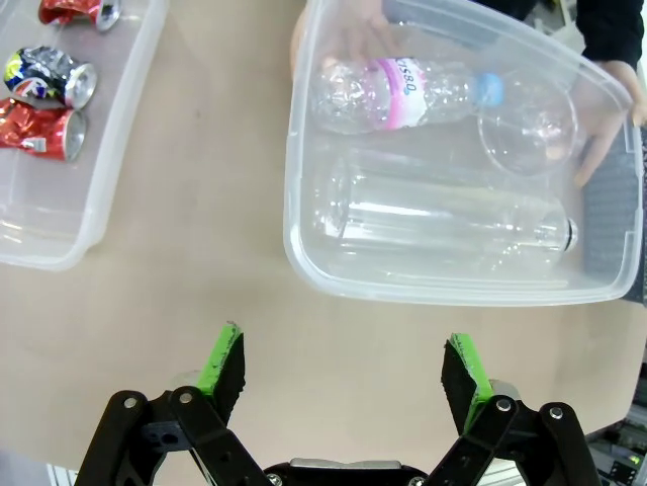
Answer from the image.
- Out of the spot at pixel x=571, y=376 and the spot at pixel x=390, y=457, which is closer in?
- the spot at pixel x=390, y=457
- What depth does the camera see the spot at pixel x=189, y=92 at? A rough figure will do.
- 0.35m
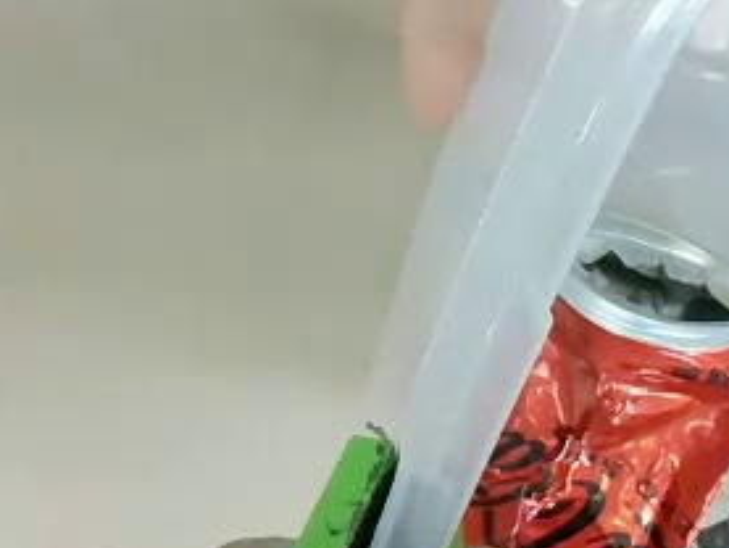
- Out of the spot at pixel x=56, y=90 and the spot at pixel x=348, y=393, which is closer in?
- the spot at pixel x=56, y=90
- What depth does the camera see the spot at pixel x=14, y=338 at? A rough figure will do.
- 0.34m
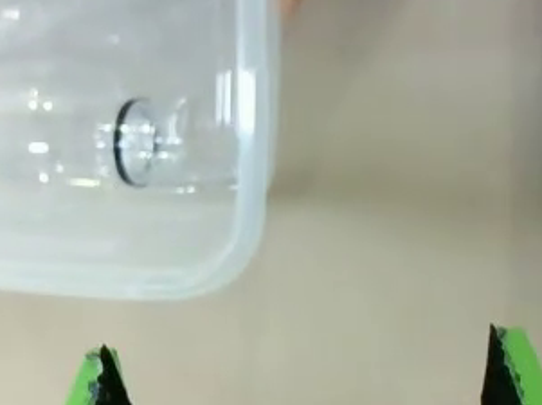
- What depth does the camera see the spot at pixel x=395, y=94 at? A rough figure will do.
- 0.40m
